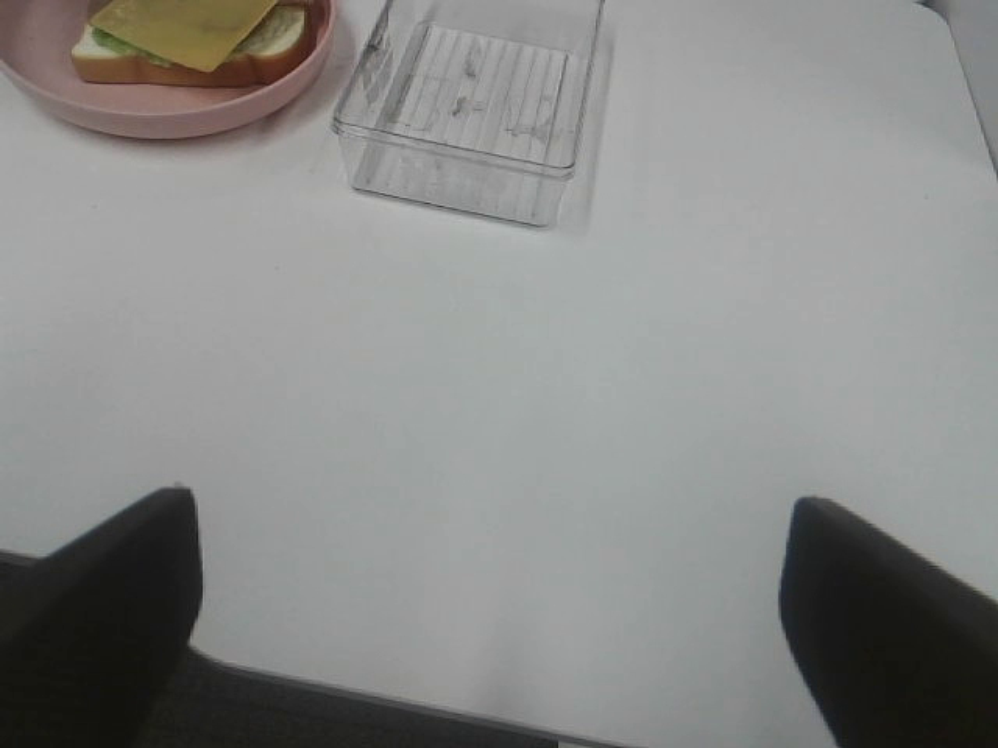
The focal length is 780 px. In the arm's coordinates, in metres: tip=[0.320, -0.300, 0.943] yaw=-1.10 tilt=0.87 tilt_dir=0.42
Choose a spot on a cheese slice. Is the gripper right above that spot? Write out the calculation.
Cheese slice: at (192, 31)
Going straight down, the gripper lands at: (455, 687)
Offset right in the image ~ -0.163 m
Offset up in the image ~ 0.358 m
Image right, in the arm's axes = (cos(yaw), sin(yaw)) = (cos(-1.10), sin(-1.10)) = (0.454, -0.891)
Image up, in the arm's axes = (-sin(yaw), cos(yaw)) = (0.891, 0.454)
Move = offset right * image right + offset up * image up = -0.163 * (0.454, -0.891) + 0.358 * (0.891, 0.454) = (0.245, 0.308) m
Goal = tip + move = (0.320, -0.300) + (0.245, 0.308) = (0.565, 0.008) m
Length of the move = sqrt(0.245**2 + 0.308**2) = 0.394 m
Lined up (within 0.02 m)? 0.394 >= 0.02, so no
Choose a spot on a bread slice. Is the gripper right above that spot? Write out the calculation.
Bread slice: at (275, 47)
Going straight down, the gripper lands at: (455, 687)
Offset right in the image ~ -0.116 m
Offset up in the image ~ 0.356 m
Image right, in the arm's axes = (cos(yaw), sin(yaw)) = (cos(-1.10), sin(-1.10)) = (0.454, -0.891)
Image up, in the arm's axes = (-sin(yaw), cos(yaw)) = (0.891, 0.454)
Move = offset right * image right + offset up * image up = -0.116 * (0.454, -0.891) + 0.356 * (0.891, 0.454) = (0.265, 0.265) m
Goal = tip + move = (0.320, -0.300) + (0.265, 0.265) = (0.585, -0.035) m
Length of the move = sqrt(0.265**2 + 0.265**2) = 0.375 m
Lined up (within 0.02 m)? 0.375 >= 0.02, so no
